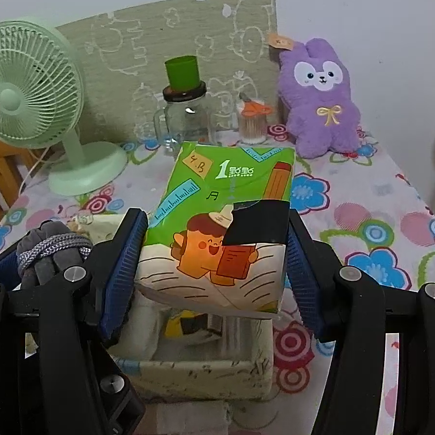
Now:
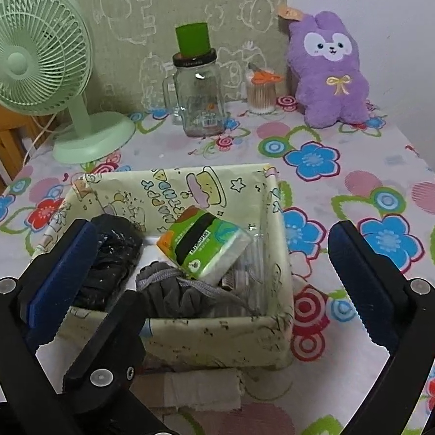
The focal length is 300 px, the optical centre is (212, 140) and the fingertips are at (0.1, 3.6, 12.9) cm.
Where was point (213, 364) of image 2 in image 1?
[202, 397]
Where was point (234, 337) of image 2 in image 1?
[217, 378]
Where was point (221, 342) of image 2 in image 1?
[205, 382]
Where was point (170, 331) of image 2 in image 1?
[158, 372]
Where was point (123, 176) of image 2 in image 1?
[114, 218]
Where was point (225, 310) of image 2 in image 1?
[208, 354]
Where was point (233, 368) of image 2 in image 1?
[220, 400]
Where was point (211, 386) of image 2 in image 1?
[199, 415]
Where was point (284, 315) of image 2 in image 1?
[263, 360]
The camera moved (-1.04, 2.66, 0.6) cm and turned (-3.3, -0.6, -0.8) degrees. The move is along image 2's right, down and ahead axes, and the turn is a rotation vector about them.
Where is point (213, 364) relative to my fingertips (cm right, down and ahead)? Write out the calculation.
Match in image 1: (202, 397)
Lens distortion: too large to triangulate
Estimated depth ≈ 18.9 cm
Right of the camera ≈ 0.1 cm
Down from the camera ≈ 17.9 cm
Offset = (right, down, depth) - fingertips = (0.1, 17.9, 18.9) - (0.1, 3.6, 12.9) = (0.0, 14.3, 6.0) cm
Between the fingers? no
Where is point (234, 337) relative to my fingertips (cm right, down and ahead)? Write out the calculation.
Match in image 1: (217, 378)
Lens distortion: too large to triangulate
Estimated depth ≈ 14.6 cm
Right of the camera ≈ 1.3 cm
Down from the camera ≈ 11.4 cm
Offset = (right, down, depth) - fingertips = (1.3, 11.4, 14.6) - (0.1, 3.6, 12.9) = (1.2, 7.8, 1.7) cm
Between the fingers? no
